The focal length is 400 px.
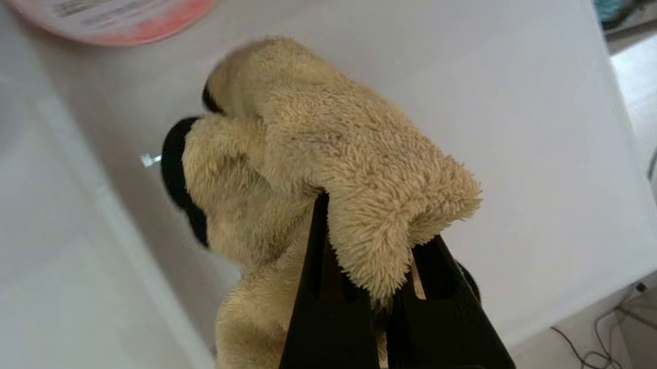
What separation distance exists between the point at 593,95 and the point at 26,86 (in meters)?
0.408

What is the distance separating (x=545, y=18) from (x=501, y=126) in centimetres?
9.2

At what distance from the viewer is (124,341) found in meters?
0.322

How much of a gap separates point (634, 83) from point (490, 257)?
1243 millimetres

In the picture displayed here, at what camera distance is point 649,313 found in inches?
47.22

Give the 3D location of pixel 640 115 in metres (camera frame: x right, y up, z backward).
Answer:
(0.973, 0.216, -1.204)

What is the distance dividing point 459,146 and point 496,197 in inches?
2.12

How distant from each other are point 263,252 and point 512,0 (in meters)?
0.289

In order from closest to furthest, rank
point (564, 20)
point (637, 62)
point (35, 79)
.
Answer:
point (35, 79) → point (564, 20) → point (637, 62)

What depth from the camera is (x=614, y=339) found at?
51.35 inches

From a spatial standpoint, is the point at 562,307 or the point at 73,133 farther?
the point at 562,307

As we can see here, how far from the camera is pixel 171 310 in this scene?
10.26 inches

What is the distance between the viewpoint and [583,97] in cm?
32.0

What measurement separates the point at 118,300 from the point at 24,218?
9.1cm

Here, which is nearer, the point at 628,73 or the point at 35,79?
the point at 35,79

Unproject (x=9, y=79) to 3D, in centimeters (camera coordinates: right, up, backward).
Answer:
(-18.8, 6.2, -23.6)

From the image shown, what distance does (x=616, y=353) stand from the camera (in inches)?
51.45

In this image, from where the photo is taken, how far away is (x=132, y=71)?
28.2cm

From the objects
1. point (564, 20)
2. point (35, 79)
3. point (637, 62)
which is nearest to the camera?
point (35, 79)

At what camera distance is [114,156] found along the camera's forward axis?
0.918 ft

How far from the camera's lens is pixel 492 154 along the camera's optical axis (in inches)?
12.57

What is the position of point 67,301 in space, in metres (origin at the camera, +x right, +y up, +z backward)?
(-0.211, -0.095, -0.319)
